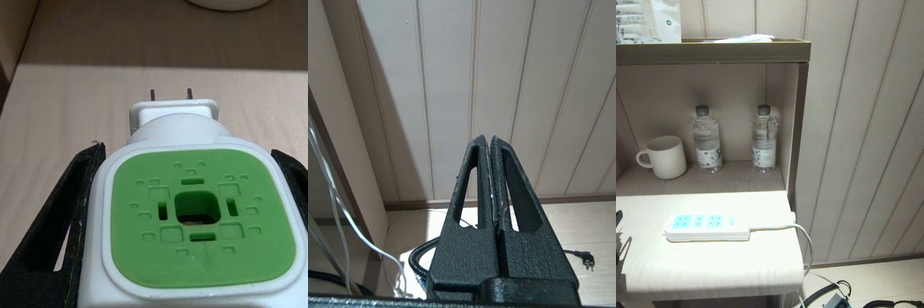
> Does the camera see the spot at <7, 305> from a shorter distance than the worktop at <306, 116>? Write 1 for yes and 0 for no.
1
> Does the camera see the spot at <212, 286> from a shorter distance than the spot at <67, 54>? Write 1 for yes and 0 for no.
1
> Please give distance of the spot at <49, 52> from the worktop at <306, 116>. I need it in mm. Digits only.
173
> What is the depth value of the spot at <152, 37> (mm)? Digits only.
270
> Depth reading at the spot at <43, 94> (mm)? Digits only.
237
